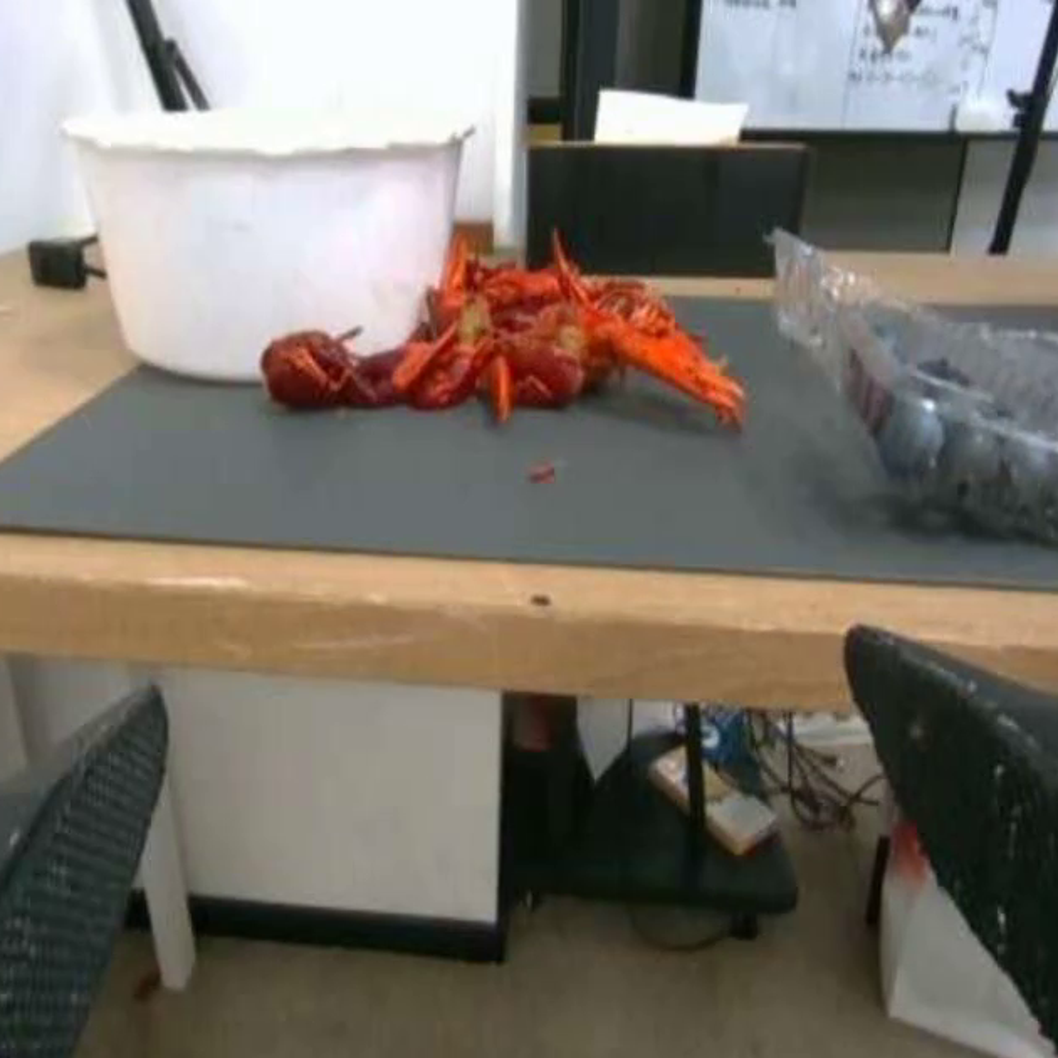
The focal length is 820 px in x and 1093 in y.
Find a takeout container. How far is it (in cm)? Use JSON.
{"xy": [251, 224], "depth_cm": 39.4}
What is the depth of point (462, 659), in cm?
26.3
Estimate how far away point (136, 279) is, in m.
0.43
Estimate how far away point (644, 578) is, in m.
0.27
